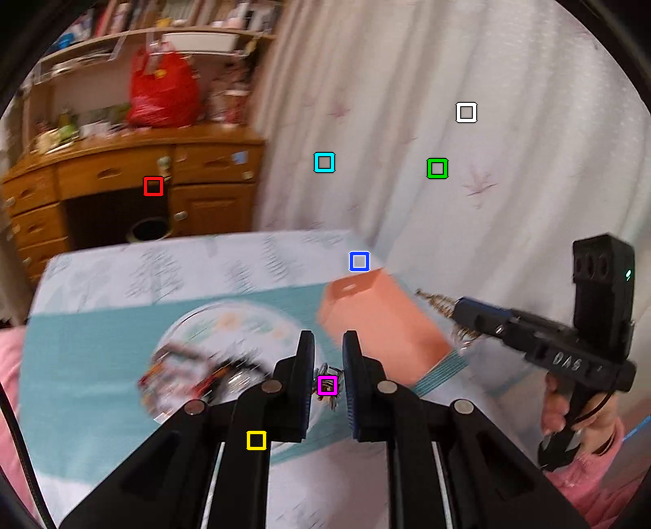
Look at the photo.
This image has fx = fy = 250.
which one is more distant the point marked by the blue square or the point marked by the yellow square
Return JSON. {"estimate": "point marked by the blue square"}
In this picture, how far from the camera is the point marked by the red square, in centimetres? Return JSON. {"estimate_cm": 72}
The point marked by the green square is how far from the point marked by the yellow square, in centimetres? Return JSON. {"estimate_cm": 43}
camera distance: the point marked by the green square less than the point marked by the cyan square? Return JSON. {"estimate": true}
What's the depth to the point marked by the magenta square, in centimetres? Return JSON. {"estimate_cm": 12}
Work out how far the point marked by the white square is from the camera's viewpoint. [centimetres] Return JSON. {"estimate_cm": 28}
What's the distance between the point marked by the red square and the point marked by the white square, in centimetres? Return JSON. {"estimate_cm": 96}
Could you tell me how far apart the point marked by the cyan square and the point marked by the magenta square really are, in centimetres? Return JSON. {"estimate_cm": 64}
